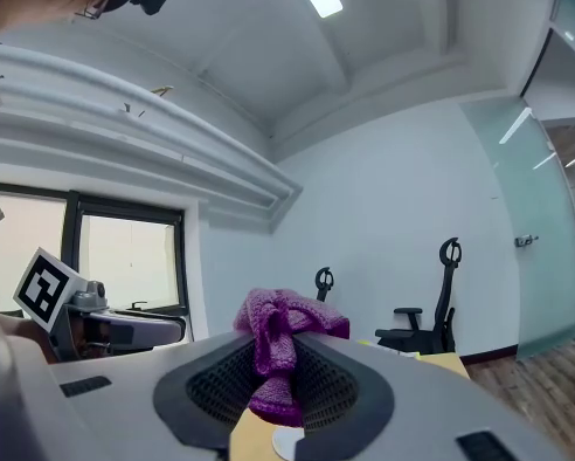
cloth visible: true
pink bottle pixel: no pink bottle visible
